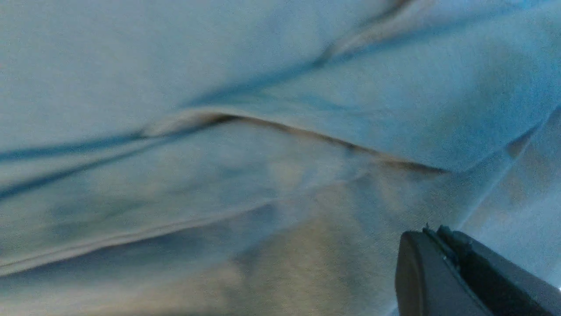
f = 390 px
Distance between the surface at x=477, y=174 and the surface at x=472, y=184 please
0.6 centimeters.
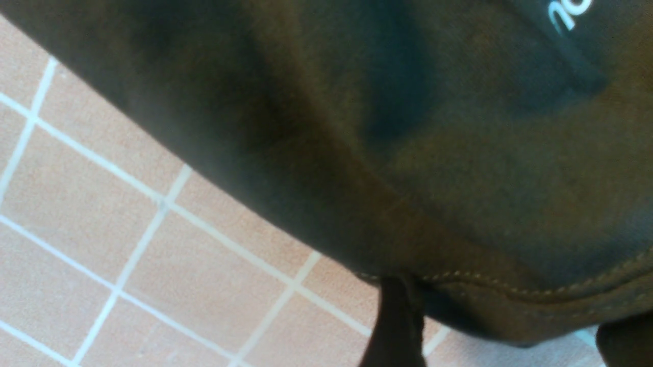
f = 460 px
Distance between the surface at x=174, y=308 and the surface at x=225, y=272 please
2.3 centimeters.
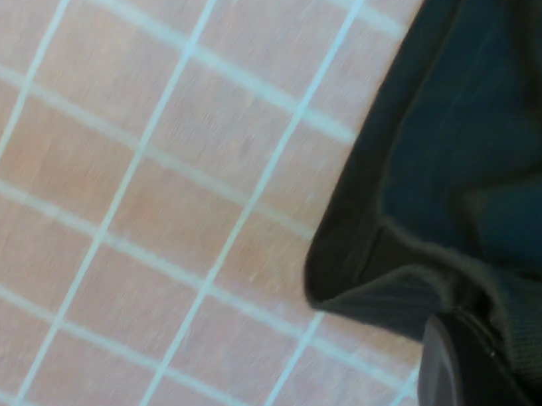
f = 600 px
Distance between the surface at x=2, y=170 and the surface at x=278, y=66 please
11.5 centimeters.
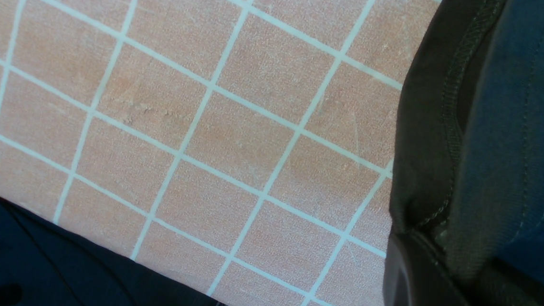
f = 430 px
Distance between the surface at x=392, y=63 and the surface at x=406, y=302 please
12.7 centimeters.
